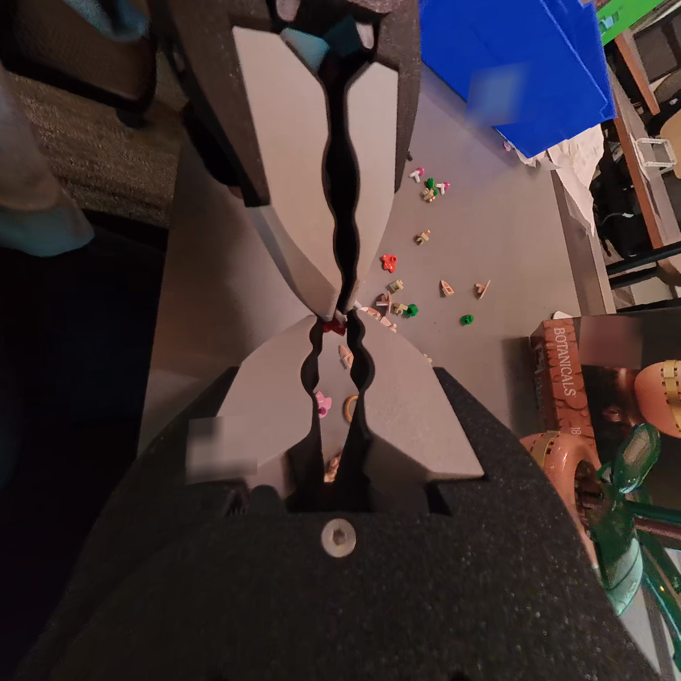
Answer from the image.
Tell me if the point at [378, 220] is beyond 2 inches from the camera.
yes

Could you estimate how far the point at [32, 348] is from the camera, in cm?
19.2 centimetres

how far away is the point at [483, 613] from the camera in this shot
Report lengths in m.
0.041 metres

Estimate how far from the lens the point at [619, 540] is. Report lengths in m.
0.121 metres

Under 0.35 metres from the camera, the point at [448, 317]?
yes

